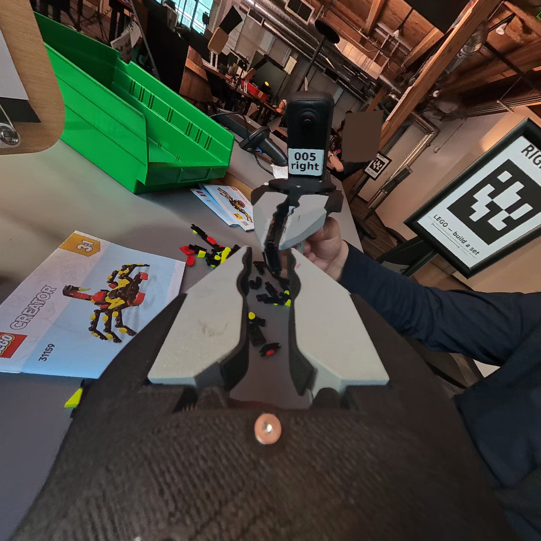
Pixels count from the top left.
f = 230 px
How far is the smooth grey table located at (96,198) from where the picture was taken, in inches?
10.4 inches

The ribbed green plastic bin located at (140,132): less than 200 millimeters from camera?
no

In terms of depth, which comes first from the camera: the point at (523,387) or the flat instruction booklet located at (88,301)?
the flat instruction booklet located at (88,301)

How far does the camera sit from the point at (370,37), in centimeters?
479.0 centimeters

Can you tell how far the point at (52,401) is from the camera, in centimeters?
12.8 centimeters

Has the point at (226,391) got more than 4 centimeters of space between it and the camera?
yes

